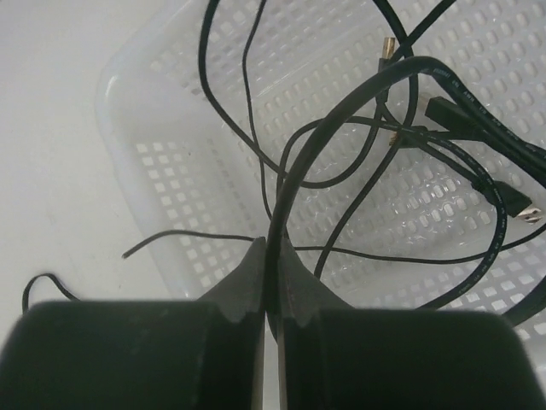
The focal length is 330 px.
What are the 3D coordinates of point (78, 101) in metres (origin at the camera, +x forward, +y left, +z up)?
(0.403, 0.240, 0.124)

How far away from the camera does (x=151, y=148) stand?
241 mm

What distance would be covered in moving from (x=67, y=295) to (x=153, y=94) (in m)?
0.319

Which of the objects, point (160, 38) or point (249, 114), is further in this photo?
point (249, 114)

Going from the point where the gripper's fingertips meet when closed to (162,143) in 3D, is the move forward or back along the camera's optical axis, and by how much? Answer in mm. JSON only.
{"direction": "forward", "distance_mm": 100}

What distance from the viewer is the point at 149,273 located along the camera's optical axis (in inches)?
14.79

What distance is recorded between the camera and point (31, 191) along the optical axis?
43.8cm

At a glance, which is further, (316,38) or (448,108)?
(316,38)

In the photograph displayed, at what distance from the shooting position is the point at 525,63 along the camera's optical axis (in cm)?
23.4

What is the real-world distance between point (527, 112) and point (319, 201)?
16.3cm

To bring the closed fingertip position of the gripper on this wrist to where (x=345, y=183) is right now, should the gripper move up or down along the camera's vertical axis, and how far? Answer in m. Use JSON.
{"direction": "up", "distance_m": 0.035}

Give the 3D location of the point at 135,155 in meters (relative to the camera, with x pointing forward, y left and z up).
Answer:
(0.230, 0.097, 0.033)

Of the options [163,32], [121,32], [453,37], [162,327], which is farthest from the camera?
[121,32]

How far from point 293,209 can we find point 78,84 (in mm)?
315

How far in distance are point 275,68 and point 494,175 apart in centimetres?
18.9

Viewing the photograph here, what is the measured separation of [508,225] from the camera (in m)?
0.230

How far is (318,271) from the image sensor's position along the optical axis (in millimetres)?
283

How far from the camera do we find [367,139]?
0.265 meters

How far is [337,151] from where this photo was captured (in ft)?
0.934

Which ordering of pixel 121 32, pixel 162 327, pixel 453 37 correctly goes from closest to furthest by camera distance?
pixel 162 327
pixel 453 37
pixel 121 32

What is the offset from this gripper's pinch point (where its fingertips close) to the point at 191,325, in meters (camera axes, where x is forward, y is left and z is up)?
(-0.117, 0.007, 0.006)

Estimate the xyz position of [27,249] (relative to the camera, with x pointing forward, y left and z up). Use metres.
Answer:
(0.446, 0.336, -0.065)

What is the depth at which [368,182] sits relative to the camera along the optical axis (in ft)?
0.881

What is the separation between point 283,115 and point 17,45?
0.394m

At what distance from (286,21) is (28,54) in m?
0.377

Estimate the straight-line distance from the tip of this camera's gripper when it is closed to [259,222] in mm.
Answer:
147

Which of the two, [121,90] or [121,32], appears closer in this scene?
[121,90]
